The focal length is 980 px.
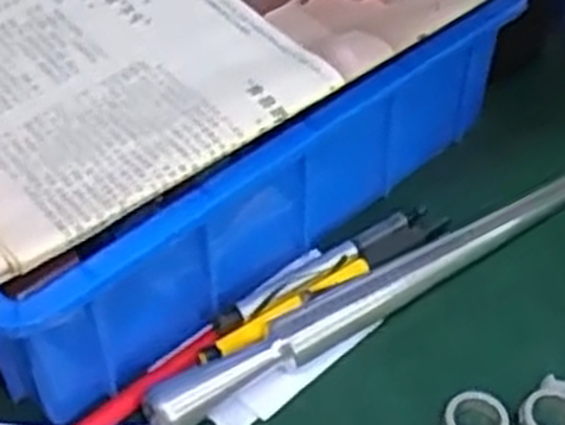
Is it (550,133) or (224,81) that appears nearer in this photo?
(224,81)

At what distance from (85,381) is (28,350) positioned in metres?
0.026

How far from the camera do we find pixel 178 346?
0.415 m

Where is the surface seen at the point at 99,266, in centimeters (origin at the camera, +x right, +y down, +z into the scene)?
(-6.3, 1.9, 34.3)

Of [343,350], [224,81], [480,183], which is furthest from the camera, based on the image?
[480,183]

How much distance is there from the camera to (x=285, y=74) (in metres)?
0.379

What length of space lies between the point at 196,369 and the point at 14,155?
0.354 feet

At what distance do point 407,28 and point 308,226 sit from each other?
0.106m

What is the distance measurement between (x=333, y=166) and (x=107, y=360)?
0.128 meters

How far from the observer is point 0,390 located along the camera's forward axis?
40.6cm

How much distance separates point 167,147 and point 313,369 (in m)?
0.118

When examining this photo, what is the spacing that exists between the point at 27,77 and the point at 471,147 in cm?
22.3

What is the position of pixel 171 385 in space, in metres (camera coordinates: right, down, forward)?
(-0.044, 0.069, 0.390)

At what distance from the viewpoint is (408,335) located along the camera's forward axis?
429 mm

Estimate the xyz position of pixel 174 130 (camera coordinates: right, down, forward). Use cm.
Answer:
(-3.9, -2.9, 36.5)

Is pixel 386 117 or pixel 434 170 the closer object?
pixel 386 117

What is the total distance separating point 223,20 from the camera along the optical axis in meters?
0.408

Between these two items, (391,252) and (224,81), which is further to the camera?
(391,252)

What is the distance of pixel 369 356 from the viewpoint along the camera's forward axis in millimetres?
421

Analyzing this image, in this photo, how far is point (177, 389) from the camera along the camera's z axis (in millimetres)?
390

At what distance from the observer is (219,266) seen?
16.85 inches

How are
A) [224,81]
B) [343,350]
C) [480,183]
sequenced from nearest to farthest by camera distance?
[224,81] → [343,350] → [480,183]

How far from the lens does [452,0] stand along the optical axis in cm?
40.0
